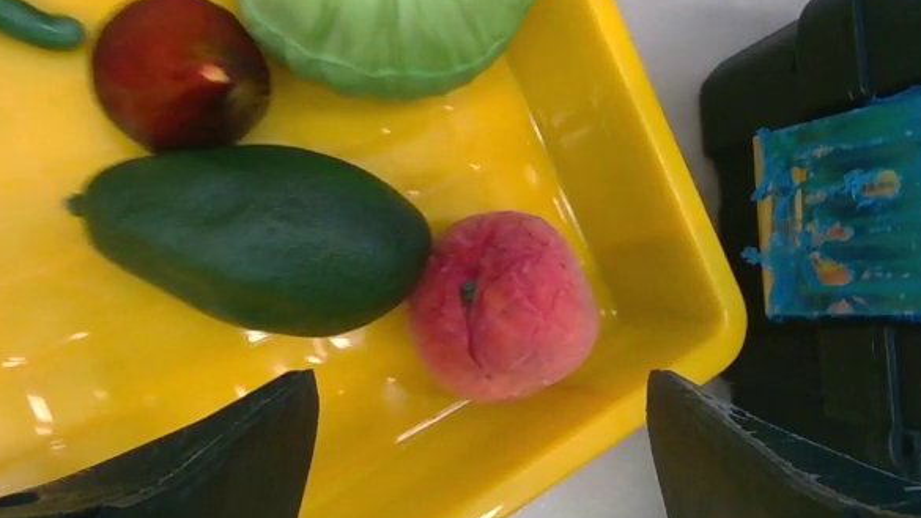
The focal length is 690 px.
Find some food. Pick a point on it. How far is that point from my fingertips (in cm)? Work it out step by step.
Where the fingertips would meet: at (479, 385), depth ~ 14.6 cm
Food: at (504, 314), depth ~ 20.5 cm
Ahead = object depth - fingertip depth = 20.5 - 14.6 = 5.9 cm
Right of the fingertips ~ 0.7 cm
Down from the fingertips ~ -0.7 cm
Total distance = sqrt(ahead**2 + right**2 + down**2) = sqrt(5.9**2 + 0.7**2 + (-0.7)**2) = 6.0 cm
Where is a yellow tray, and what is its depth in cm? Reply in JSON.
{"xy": [8, 361], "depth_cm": 20.3}
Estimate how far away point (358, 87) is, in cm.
21.3
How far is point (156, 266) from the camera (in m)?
0.19
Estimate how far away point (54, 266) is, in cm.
21.1
